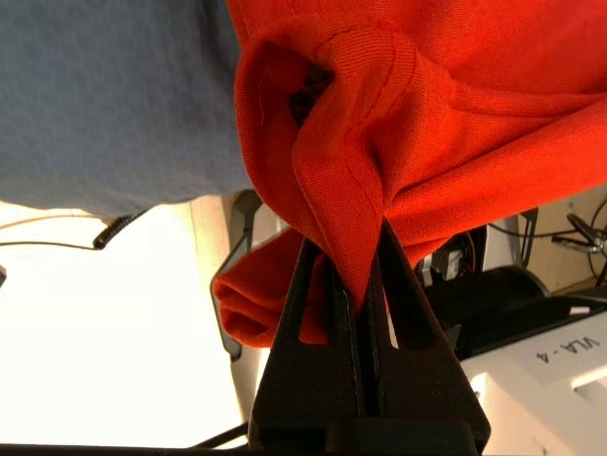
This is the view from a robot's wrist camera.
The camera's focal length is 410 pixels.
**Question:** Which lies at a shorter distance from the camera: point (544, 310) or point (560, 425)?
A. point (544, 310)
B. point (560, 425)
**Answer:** B.

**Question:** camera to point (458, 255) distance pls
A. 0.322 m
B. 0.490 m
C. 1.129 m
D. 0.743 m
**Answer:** D.

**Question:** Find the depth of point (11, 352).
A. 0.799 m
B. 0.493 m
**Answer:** A.

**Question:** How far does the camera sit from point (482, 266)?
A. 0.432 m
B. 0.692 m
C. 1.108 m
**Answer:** B.

